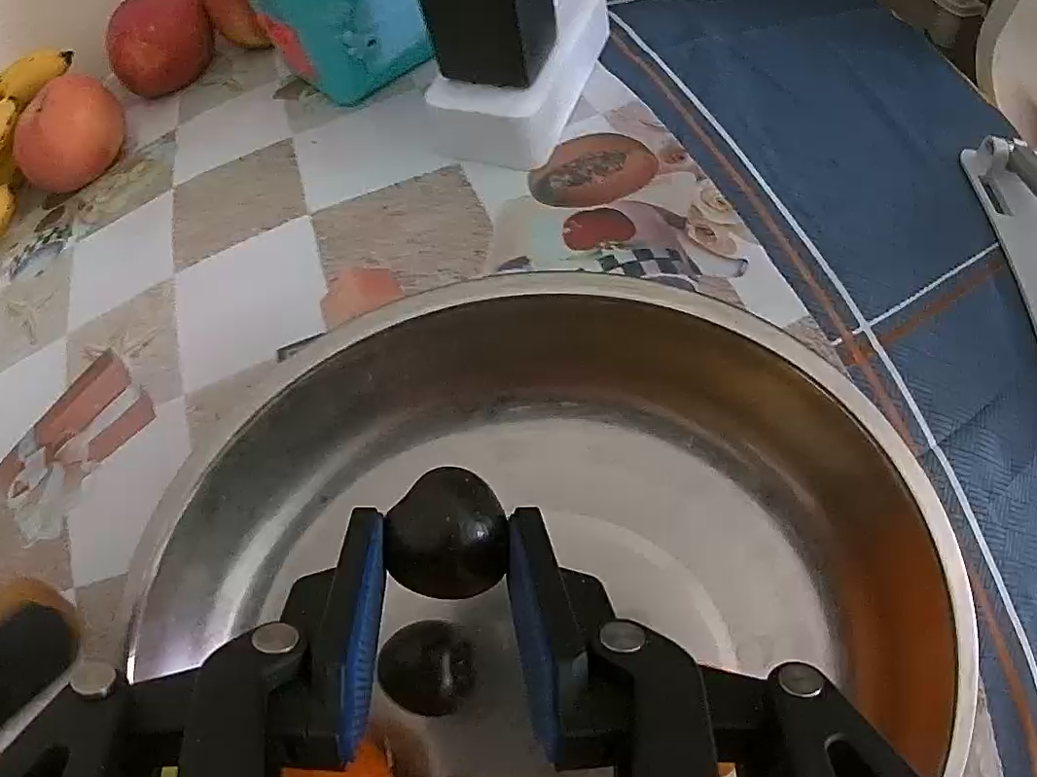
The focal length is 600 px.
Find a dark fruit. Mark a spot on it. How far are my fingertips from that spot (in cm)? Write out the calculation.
Where the fingertips would meet: pixel (443, 537), depth ≈ 12.9 cm
Dark fruit: pixel (446, 546), depth ≈ 11.2 cm
Ahead = object depth - fingertip depth = 11.2 - 12.9 = -1.7 cm
Right of the fingertips ≈ 0.1 cm
Down from the fingertips ≈ -0.3 cm
Straight-line distance = sqrt(ahead^2 + right^2 + down^2) = sqrt((-1.7)^2 + 0.1^2 + (-0.3)^2) = 1.7 cm
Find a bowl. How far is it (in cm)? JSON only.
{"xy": [781, 385], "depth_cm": 14.0}
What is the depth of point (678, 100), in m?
0.23
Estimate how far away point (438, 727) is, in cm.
14.6
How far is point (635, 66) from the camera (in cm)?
24.3
